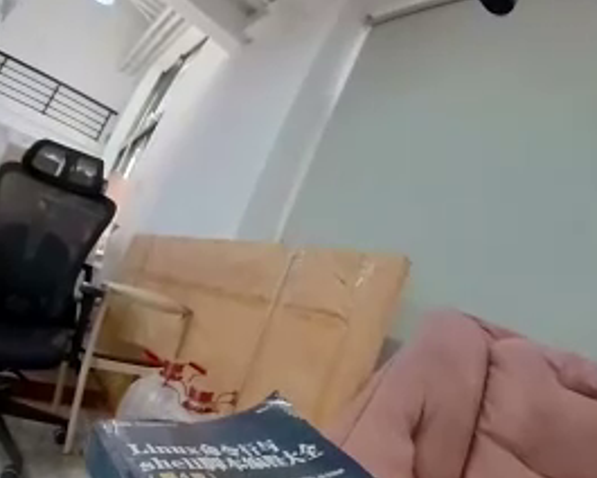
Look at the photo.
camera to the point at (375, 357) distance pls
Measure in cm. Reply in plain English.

78.1 cm or so.

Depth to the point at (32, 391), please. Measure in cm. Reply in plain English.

I'd say 126.3 cm.

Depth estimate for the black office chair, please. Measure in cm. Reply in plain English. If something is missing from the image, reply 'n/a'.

About 115.4 cm.

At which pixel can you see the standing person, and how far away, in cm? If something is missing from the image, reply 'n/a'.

n/a

